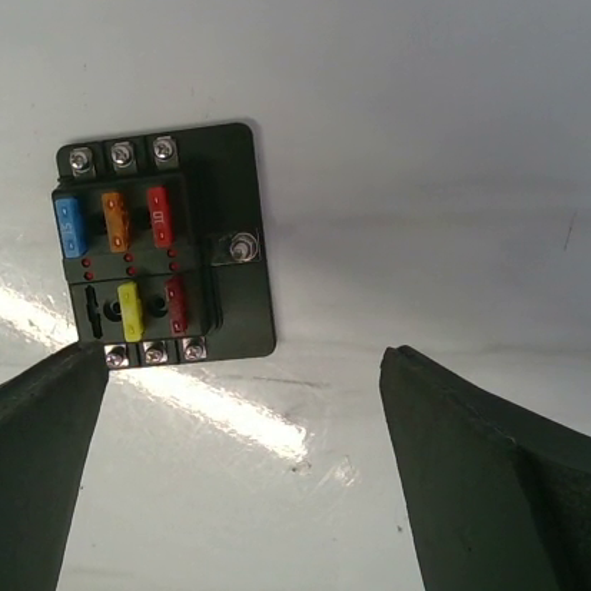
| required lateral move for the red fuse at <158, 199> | Left. |
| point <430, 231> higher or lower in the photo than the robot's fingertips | Higher. |
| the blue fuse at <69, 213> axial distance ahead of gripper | 2 inches. |
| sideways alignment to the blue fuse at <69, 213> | 2 inches to the left. |
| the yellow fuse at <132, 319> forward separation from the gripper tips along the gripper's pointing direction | 1 inch. |
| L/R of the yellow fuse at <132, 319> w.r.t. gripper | Left. |
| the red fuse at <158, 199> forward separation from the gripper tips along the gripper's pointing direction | 2 inches. |
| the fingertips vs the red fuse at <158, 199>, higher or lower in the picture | Lower. |
